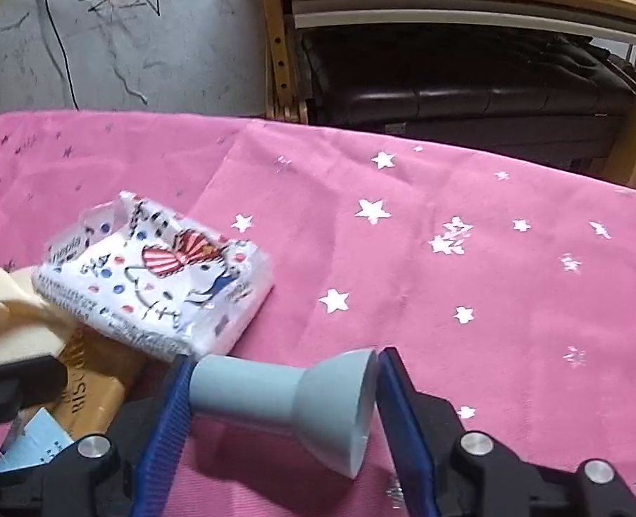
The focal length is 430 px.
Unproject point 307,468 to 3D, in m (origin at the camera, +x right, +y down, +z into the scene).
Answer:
(-0.002, 0.063, 0.120)

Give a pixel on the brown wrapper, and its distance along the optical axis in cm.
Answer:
[94,385], 12.5 cm

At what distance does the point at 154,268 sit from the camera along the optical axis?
146mm

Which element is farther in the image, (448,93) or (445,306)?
(448,93)

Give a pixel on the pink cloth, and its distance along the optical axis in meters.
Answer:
[527,339], 0.144 meters

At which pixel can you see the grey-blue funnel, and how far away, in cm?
(288, 406), 10.0 cm

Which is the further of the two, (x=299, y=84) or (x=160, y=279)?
(x=299, y=84)

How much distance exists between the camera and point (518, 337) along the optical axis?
0.145 metres

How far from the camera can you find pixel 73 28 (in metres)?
1.126

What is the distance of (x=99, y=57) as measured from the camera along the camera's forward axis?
1226 millimetres

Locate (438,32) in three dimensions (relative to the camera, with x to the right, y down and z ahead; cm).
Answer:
(33.3, -60.0, 101.4)

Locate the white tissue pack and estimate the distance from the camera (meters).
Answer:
(158, 286), 0.141 meters

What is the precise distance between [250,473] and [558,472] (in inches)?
3.44

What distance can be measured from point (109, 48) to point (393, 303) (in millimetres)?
1467

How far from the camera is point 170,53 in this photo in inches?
49.76

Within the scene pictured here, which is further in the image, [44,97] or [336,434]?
[44,97]

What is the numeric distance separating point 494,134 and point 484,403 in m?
0.913

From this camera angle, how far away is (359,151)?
0.219m

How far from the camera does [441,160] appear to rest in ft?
0.693

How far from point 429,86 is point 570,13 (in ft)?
1.170

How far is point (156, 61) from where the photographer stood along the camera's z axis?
127.9 cm
